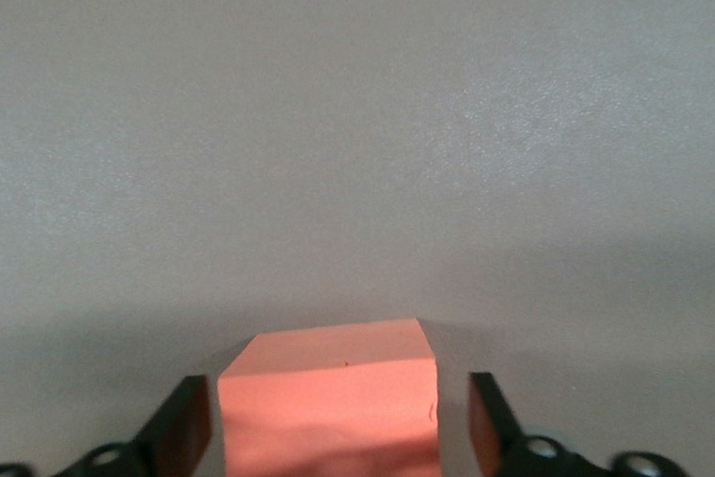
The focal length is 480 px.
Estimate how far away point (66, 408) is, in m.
0.18
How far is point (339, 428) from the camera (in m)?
0.13
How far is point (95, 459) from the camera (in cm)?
10.4
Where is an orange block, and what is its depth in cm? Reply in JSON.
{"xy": [329, 420], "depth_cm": 12.8}
